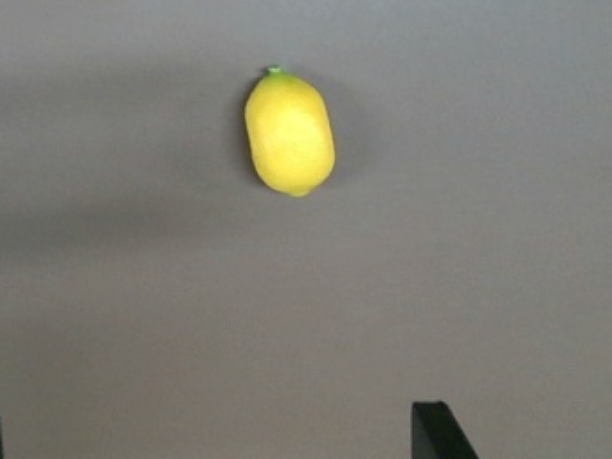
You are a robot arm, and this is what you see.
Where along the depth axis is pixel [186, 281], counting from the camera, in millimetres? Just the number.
555
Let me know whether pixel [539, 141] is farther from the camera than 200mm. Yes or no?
yes
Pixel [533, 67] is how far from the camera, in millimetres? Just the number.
524
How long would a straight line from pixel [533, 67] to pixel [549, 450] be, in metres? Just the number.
0.330
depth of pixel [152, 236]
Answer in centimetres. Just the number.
54.0
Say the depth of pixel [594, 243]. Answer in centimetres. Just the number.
57.4
